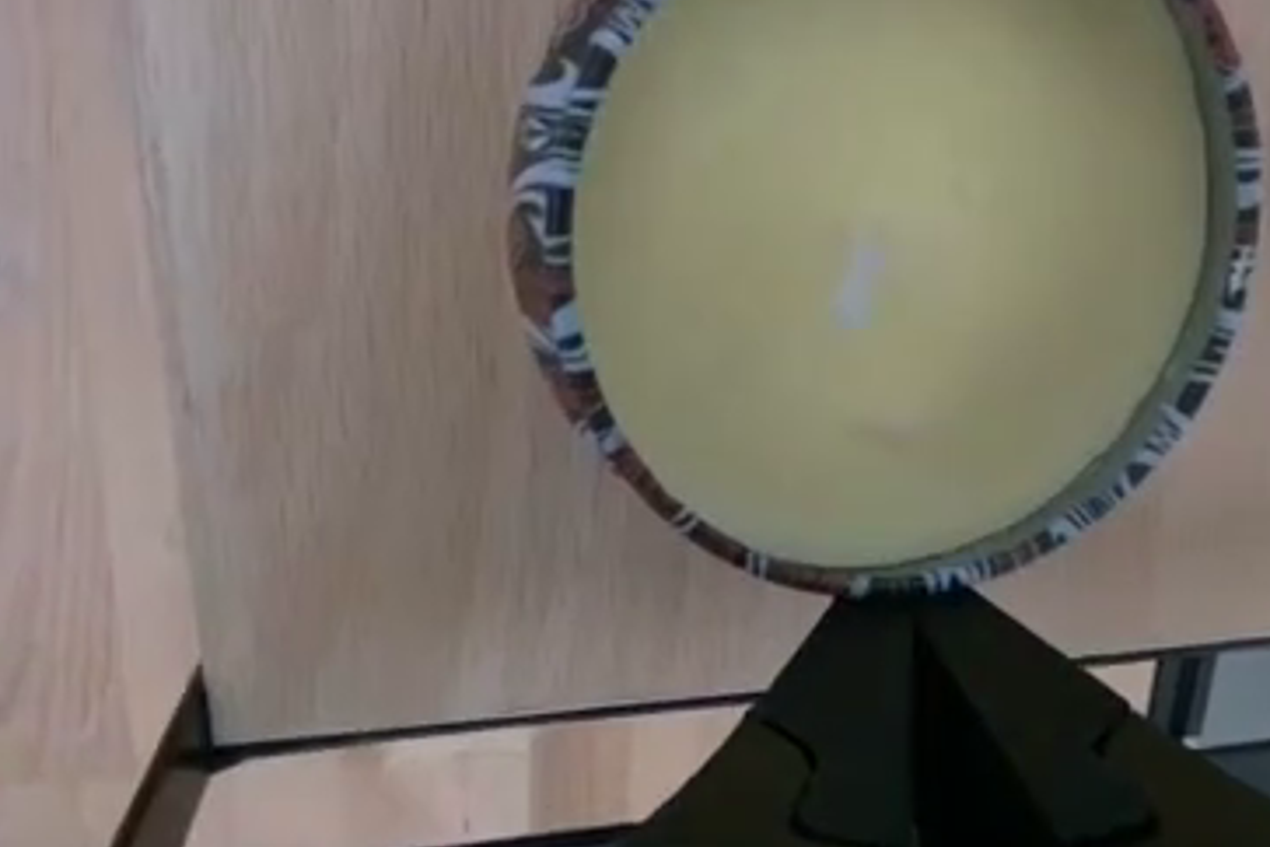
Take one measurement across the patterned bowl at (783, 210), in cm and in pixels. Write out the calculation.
Real size ≈ 6.0 cm
Opposite edges: (517, 196), (1254, 237)
Size in the image = sqrt((1254 - 517)^2 + (237 - 196)^2) = 738 px
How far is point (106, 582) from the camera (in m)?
0.256
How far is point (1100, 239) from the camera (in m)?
0.096
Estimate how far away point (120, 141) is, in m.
0.229
